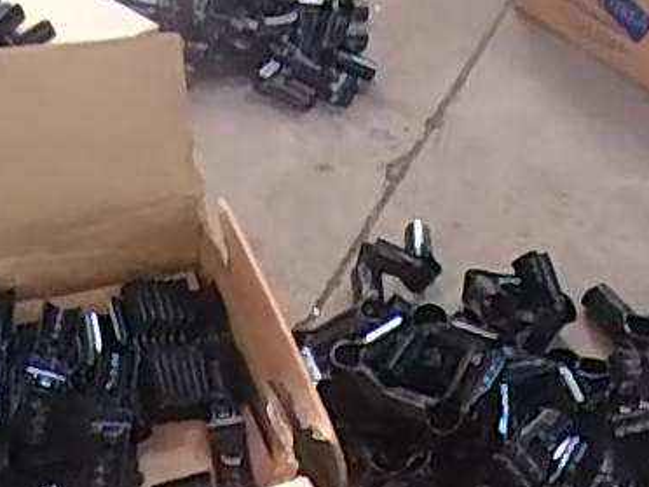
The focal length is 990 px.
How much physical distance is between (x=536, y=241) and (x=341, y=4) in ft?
1.622

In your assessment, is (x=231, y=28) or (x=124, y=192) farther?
(x=231, y=28)

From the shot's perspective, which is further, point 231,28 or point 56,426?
point 231,28

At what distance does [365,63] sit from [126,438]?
0.693 meters

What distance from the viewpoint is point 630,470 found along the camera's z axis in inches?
30.57

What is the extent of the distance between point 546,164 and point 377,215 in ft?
0.751

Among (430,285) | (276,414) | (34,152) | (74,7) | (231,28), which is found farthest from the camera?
(231,28)

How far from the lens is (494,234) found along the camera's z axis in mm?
1084

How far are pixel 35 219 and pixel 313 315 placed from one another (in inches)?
11.21

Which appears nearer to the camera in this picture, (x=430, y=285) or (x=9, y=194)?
(x=9, y=194)

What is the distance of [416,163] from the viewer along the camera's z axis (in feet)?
3.904

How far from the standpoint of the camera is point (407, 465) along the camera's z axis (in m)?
0.763

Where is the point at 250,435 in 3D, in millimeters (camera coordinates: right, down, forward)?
(-63, 162, 830)

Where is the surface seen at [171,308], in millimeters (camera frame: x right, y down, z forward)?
(-135, 58, 883)

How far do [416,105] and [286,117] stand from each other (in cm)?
16.4

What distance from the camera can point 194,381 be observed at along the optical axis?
0.830 m

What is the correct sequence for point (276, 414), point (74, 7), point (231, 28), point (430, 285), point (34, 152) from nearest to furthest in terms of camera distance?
point (276, 414), point (34, 152), point (430, 285), point (74, 7), point (231, 28)

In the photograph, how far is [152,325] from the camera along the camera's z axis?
2.823ft

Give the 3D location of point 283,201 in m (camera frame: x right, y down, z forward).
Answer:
(-0.046, -0.046, 1.130)

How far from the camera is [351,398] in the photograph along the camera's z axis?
2.852 ft

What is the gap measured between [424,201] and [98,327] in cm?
43.4

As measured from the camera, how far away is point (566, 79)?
4.375 feet

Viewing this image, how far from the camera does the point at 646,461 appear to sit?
0.778 meters
